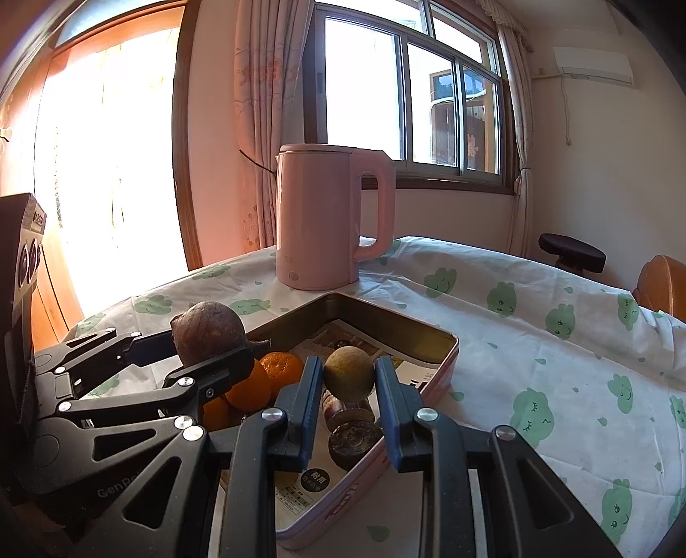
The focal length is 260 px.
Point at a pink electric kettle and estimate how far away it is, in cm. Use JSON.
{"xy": [321, 219], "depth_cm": 35.9}
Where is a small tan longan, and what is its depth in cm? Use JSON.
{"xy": [348, 373], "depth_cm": 11.3}
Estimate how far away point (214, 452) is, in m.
0.061
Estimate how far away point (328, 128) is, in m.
1.066
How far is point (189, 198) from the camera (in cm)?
84.6
